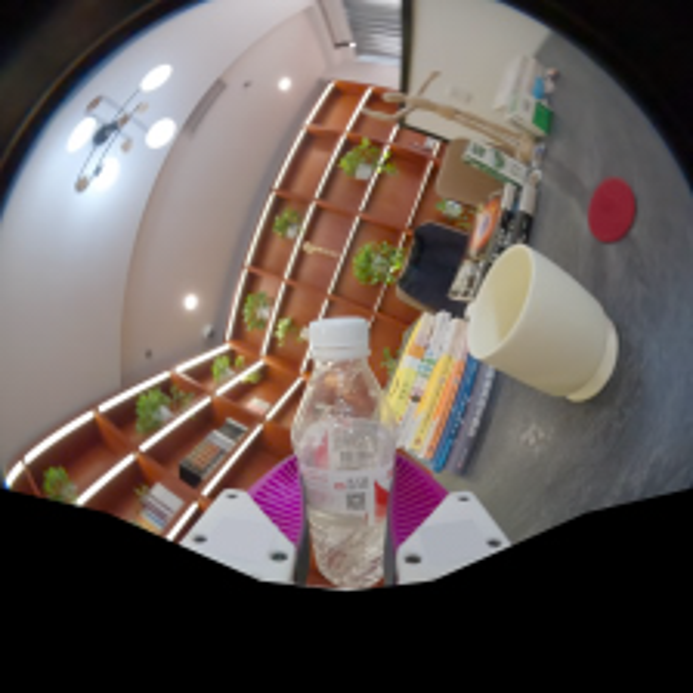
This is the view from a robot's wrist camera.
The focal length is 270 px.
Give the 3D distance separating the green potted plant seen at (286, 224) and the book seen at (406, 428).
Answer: 2.368 metres
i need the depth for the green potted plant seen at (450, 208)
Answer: 2.014 metres
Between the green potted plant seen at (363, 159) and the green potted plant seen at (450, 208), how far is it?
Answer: 0.898 metres
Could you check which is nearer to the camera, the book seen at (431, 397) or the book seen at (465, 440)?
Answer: The book seen at (465, 440)
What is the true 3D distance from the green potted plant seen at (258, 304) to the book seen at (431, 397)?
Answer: 2.367 metres
